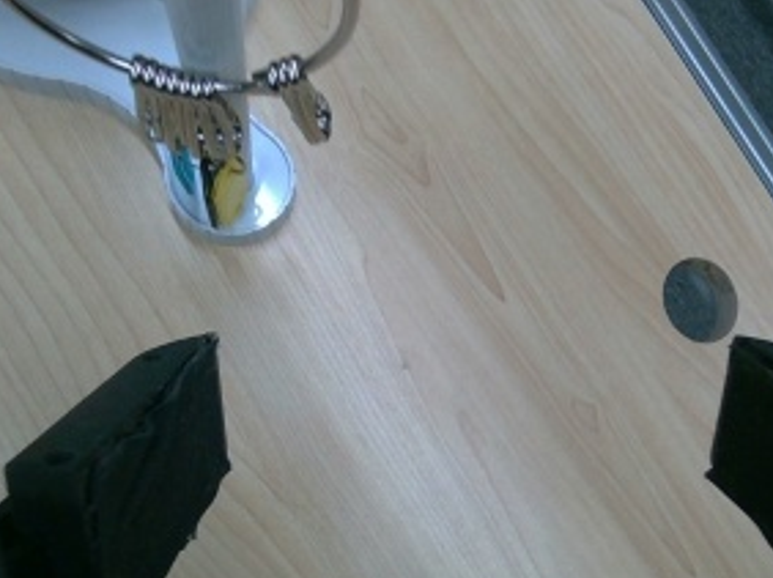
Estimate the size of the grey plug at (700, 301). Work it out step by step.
Physical size ≈ 4.9 cm
Edge pixels: (700, 258), (700, 341)
Size in pixels = 341 − 258 = 83 px
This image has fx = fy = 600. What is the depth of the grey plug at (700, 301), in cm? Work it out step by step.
Depth = focal length × physical size / size in pixels = 600 × 4.9 / 83 = 35.4 cm
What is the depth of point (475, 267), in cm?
30.8
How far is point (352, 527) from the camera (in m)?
0.272
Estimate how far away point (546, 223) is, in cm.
32.3
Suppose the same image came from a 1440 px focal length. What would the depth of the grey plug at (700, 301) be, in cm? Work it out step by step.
Depth = focal length × physical size / size in pixels = 1440 × 4.9 / 83 = 85.0 cm
